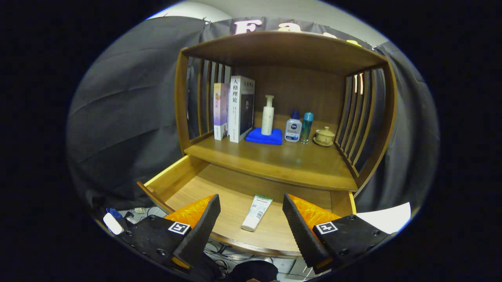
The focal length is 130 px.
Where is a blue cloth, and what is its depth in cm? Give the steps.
Pixel: (272, 139)
Opposite edges: (248, 134), (282, 137)
Span in pixels = sqrt((282 - 248)^2 + (137 - 134)^2) = 34 px
Actual span ≈ 13.0 cm
Depth = focal length * actual span / span in pixels = 130 * 13.0 / 34 = 49.7 cm
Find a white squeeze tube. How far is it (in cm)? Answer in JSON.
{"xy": [262, 201], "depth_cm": 32.7}
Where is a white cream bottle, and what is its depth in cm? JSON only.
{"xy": [267, 116], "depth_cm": 49.0}
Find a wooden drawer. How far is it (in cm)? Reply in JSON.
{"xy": [194, 179], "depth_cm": 41.1}
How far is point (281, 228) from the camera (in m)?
0.25
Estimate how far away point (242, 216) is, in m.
0.29
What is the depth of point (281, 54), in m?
0.31
